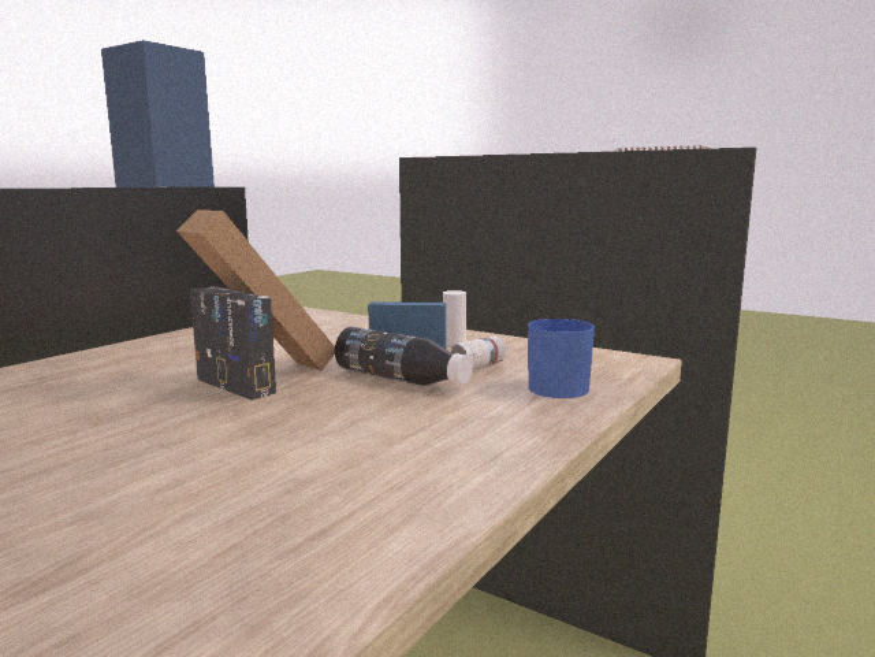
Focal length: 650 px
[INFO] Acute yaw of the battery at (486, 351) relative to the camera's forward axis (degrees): 52 deg
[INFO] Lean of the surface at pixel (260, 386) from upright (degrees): 0 deg
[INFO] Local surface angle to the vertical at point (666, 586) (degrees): 0 deg
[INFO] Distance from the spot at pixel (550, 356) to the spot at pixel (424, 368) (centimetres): 13.2 centimetres
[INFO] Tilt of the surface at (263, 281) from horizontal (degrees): 90 deg
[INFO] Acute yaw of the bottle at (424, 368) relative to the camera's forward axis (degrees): 55 deg
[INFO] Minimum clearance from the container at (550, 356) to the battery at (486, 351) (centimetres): 7.1 centimetres
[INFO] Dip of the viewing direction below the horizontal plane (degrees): 13 deg
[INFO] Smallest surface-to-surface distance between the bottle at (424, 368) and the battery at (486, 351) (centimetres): 3.8 centimetres
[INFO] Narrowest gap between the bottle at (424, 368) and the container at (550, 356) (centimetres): 5.9 centimetres
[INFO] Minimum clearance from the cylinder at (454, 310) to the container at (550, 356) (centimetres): 17.5 centimetres
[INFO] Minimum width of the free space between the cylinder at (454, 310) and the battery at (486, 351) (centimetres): 7.1 centimetres
